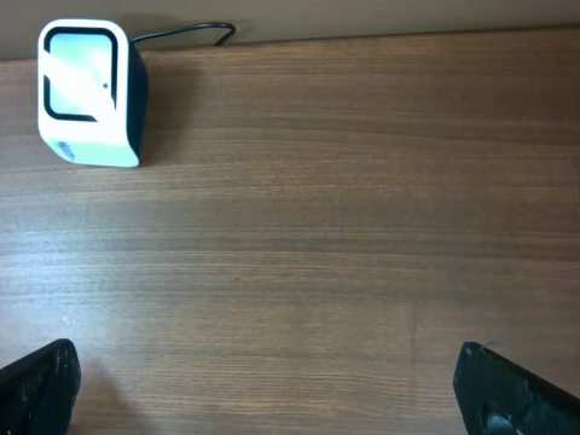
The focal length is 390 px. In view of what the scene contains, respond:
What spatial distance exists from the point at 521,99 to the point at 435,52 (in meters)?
0.102

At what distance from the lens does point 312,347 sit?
372mm

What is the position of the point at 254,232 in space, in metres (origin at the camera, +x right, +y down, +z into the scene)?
(-0.037, 0.015, 0.396)

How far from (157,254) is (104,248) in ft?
0.188

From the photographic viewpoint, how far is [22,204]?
15.94 inches

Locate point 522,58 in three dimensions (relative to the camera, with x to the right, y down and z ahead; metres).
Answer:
(0.251, -0.172, 0.435)

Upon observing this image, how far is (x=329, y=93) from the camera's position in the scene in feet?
1.407

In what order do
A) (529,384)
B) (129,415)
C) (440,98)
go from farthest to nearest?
(440,98) → (129,415) → (529,384)

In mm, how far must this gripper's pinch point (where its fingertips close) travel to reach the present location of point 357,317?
297

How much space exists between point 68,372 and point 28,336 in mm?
365

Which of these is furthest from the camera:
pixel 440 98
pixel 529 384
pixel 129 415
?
pixel 440 98

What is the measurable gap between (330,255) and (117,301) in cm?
21.7

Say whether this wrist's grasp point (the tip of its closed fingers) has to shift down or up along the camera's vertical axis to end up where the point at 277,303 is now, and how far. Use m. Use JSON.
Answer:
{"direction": "down", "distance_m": 0.049}

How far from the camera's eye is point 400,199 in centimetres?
40.2

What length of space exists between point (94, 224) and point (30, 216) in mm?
73

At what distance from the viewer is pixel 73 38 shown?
34.9cm

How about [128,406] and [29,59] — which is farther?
[29,59]

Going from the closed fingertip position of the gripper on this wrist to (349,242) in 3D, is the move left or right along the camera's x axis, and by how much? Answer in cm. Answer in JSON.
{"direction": "right", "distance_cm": 6.4}

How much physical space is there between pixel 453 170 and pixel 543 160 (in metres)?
0.090

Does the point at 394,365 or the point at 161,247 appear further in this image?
the point at 161,247

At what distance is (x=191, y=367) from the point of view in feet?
1.207

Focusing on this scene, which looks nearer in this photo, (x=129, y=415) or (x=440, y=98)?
(x=129, y=415)

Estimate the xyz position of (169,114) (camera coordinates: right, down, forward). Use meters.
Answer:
(-0.133, -0.114, 0.426)

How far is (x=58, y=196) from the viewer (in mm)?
407

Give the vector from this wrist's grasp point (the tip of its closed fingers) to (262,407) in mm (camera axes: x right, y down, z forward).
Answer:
(-20, 141, 265)

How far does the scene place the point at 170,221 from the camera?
399 millimetres

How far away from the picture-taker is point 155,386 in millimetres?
364
